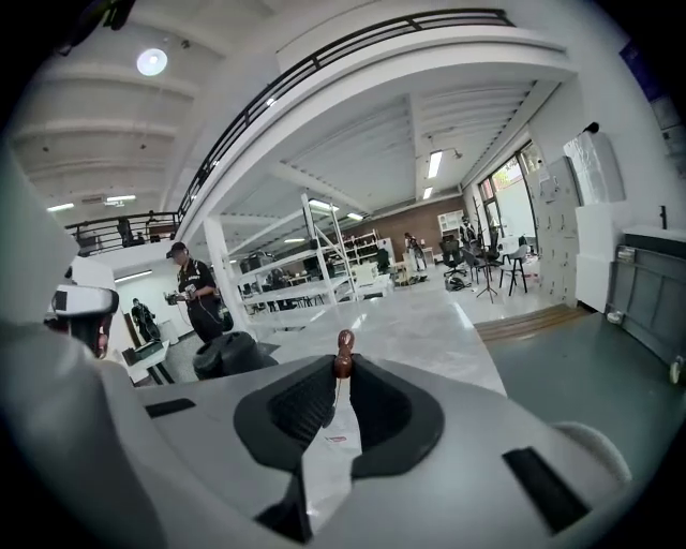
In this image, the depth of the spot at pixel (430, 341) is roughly 39 cm.
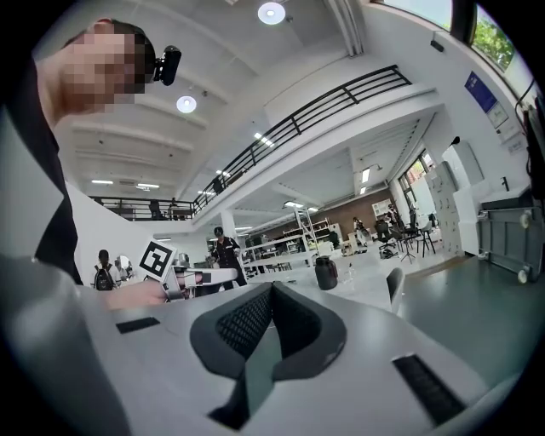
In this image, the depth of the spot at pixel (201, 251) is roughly 577 cm.
